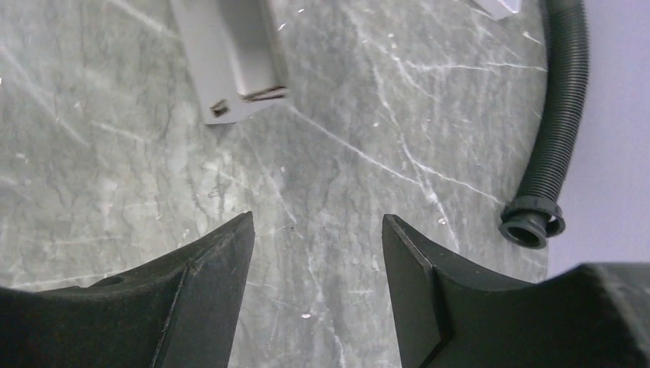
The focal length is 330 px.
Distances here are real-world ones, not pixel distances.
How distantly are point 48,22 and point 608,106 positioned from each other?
0.622 meters

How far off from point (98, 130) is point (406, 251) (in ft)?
0.678

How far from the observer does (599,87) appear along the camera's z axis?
0.475 m

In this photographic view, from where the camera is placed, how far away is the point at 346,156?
309 mm

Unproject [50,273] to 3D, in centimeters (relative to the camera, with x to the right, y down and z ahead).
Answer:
(-16.8, 5.4, 19.7)

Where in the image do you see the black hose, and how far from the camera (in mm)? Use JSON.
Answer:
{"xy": [559, 115], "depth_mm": 467}

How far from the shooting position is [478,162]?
416 mm

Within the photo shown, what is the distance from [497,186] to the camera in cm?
43.8

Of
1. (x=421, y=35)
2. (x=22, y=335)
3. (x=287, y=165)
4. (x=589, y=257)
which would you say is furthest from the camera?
(x=589, y=257)

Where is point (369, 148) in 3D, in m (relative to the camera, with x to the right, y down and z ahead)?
(0.038, -0.033, 0.324)

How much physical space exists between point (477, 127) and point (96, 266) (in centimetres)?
40.8

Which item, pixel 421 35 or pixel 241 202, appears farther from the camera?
pixel 421 35

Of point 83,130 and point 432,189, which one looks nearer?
point 83,130

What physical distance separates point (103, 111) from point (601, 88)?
1.975 ft

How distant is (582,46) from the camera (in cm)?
46.7

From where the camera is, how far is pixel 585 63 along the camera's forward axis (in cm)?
46.9

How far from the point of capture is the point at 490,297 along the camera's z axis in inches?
2.04

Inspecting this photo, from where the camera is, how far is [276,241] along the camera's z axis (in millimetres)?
274
